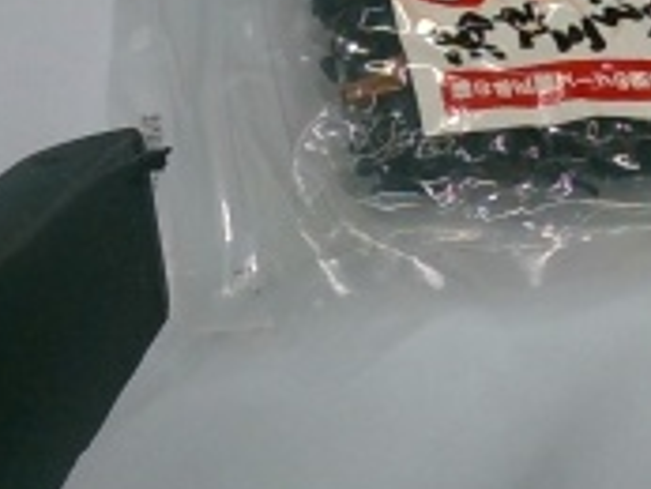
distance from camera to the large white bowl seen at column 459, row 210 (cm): not in this picture
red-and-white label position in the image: column 562, row 24
